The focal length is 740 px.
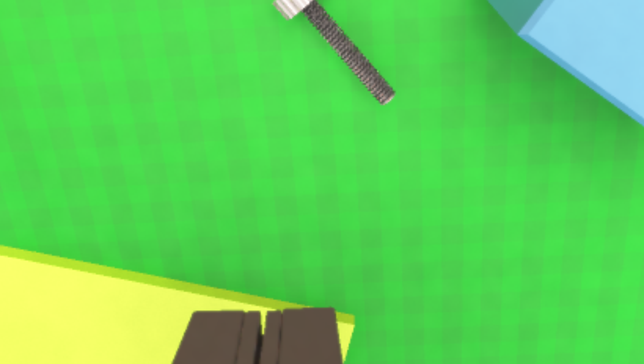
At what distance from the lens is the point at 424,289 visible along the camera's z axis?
20.8 centimetres

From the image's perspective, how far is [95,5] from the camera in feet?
0.596

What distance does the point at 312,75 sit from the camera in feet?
0.609

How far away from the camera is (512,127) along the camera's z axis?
18.9 centimetres

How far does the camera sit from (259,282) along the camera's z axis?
21.0 centimetres

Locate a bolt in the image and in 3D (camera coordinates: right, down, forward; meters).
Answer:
(331, 30), at (0.002, -0.035, 0.174)

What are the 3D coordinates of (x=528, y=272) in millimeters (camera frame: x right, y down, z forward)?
(58, 25, 205)

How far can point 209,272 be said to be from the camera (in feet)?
0.687

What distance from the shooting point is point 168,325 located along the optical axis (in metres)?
0.211

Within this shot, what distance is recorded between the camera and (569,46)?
0.122m
